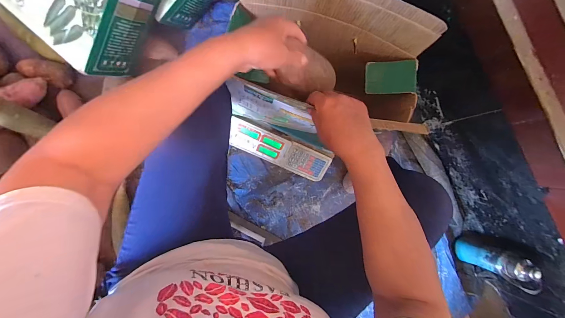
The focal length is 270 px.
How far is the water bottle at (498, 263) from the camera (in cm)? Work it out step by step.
Edges: (454, 241), (542, 283)
Actual size: about 28.5 cm
Size in pixels = sqrt((542 - 454)^2 + (283 - 241)^2) = 98 px
Distance from the camera = focal length * actual size / size in pixels = 270 * 28.5 / 98 = 78.5 cm
